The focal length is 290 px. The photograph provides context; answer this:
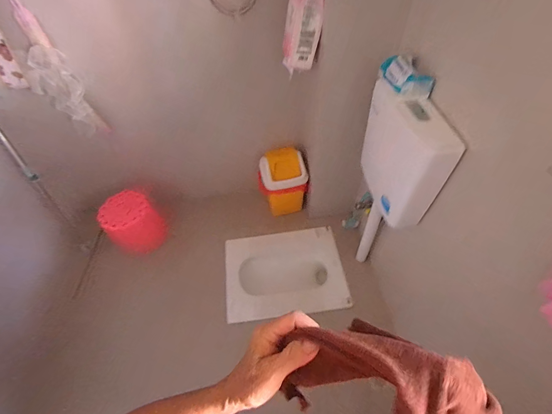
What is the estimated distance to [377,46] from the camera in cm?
124.5

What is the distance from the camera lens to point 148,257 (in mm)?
1598

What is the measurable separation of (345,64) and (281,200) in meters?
0.753

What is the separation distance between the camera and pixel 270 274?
1604mm

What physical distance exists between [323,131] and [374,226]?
57.3cm

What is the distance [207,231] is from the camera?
5.312 ft

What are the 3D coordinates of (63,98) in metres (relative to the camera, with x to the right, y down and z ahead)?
(-0.900, -0.458, 1.215)

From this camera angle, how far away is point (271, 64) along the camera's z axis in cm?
133.6

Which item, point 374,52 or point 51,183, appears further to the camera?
point 51,183

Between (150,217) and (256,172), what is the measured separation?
604 millimetres

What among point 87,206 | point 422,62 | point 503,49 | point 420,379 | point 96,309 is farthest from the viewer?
point 87,206

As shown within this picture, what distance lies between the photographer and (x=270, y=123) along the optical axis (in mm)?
1519

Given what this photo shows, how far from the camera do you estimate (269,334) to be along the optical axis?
30.1 cm

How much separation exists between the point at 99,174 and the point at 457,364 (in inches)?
68.13

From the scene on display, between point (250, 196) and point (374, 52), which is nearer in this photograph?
point (374, 52)

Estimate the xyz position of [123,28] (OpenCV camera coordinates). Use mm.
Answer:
(-784, -919, 1478)

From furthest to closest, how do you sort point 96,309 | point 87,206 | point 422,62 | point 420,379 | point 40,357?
point 87,206
point 96,309
point 40,357
point 422,62
point 420,379

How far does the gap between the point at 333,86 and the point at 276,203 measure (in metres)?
0.675

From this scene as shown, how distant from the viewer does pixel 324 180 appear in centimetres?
160.1

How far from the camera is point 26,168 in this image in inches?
55.75

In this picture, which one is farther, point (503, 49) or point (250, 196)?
point (250, 196)

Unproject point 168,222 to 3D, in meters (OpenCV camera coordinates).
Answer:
(-0.605, 0.086, 1.622)

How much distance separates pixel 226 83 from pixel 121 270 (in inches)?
43.83
